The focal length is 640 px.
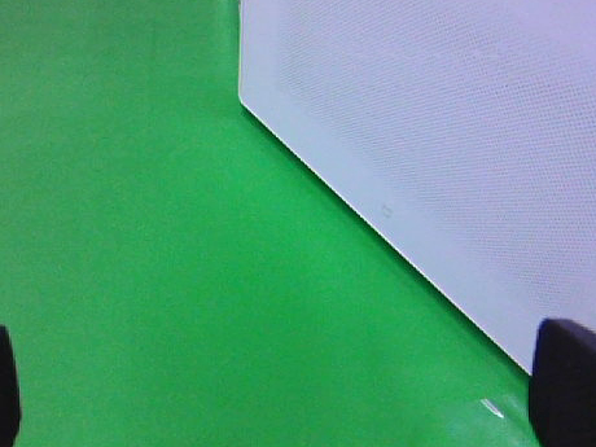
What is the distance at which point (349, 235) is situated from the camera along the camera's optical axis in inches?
17.37

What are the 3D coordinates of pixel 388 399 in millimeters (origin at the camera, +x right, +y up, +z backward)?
(51, -100, -369)

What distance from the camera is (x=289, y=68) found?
0.42 m

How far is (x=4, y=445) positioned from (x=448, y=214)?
288mm

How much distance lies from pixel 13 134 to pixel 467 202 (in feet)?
1.11

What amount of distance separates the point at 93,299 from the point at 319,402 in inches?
5.92

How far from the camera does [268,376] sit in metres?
0.37

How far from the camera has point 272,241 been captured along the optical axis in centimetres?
43.3

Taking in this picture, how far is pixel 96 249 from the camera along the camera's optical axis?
16.45 inches

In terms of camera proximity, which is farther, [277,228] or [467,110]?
[277,228]

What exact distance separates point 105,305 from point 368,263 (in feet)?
0.56

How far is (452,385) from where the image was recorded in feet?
1.24

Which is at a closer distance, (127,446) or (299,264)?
(127,446)

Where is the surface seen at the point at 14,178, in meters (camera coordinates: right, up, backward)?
(-0.202, 0.032, -0.451)

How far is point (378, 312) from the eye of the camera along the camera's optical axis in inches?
15.91

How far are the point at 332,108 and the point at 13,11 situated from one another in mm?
354

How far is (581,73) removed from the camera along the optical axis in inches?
10.21

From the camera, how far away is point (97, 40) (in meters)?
0.56

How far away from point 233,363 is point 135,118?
0.23 metres

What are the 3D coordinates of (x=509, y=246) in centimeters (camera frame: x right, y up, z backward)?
(11.0, -1.2, -33.8)

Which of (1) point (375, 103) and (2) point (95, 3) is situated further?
(2) point (95, 3)

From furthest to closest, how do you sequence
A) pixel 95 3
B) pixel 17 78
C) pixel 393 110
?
pixel 95 3, pixel 17 78, pixel 393 110

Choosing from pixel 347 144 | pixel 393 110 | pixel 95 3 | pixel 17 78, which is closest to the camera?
pixel 393 110
